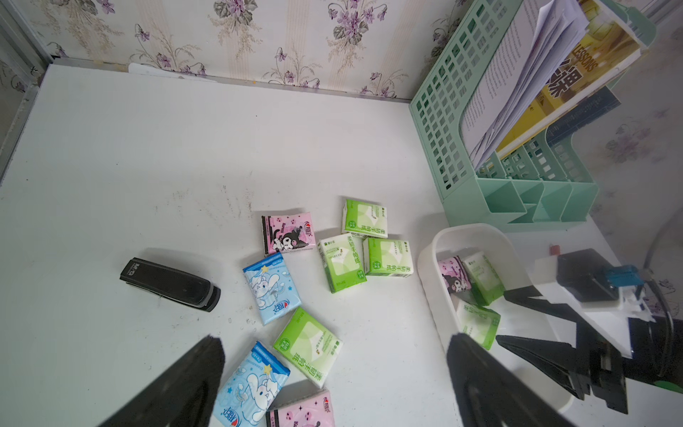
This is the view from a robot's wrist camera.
length estimate for the box seen at <387, 257> = 7.7 centimetres
length (the pink pack seen at <288, 230>) = 7.1 centimetres
farther object (the pink pack seen at <288, 230> | the mint green file organizer) = The mint green file organizer
